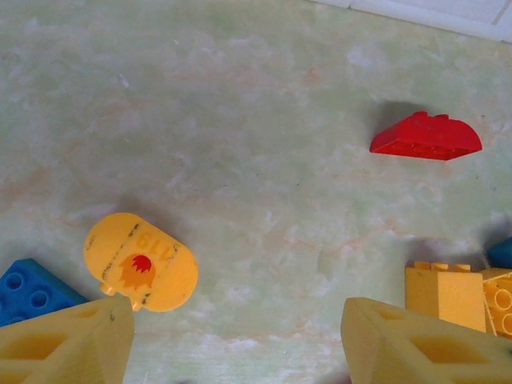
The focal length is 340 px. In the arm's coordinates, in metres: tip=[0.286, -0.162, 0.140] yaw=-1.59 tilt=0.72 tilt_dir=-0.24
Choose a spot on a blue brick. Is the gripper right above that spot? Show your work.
Blue brick: pixel (24, 293)
Spot straight below the gripper: (200, 270)
Error right in the picture ≈ -0.096 m
Error up in the picture ≈ -0.012 m
Picture right, in the arm's axes = (cos(yaw), sin(yaw)) = (cos(-1.59), sin(-1.59)) = (-0.019, -1.000)
Picture up, in the arm's axes = (-sin(yaw), cos(yaw)) = (1.000, -0.019)
Move = error right * picture right + error up * picture up = -0.096 * (-0.019, -1.000) + (-0.012) * (1.000, -0.019) = (-0.010, 0.096) m
New position = tip + move = (0.286, -0.162) + (-0.010, 0.096) = (0.276, -0.066) m
Distance to move = sqrt((-0.010)^2 + 0.096^2) = 0.097 m
Lined up (within 0.02 m)? 0.097 >= 0.02, so no
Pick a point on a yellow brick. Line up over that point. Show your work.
Yellow brick: pixel (445, 296)
Spot straight below the gripper: (200, 270)
Error right in the picture ≈ 0.146 m
Error up in the picture ≈ -0.013 m
Picture right, in the arm's axes = (cos(yaw), sin(yaw)) = (cos(-1.59), sin(-1.59)) = (-0.019, -1.000)
Picture up, in the arm's axes = (-sin(yaw), cos(yaw)) = (1.000, -0.019)
Move = error right * picture right + error up * picture up = 0.146 * (-0.019, -1.000) + (-0.013) * (1.000, -0.019) = (-0.016, -0.146) m
New position = tip + move = (0.286, -0.162) + (-0.016, -0.146) = (0.270, -0.308) m
Distance to move = sqrt((-0.016)^2 + (-0.146)^2) = 0.147 m
Lined up before the move (within 0.02 m)? 0.147 >= 0.02, so no
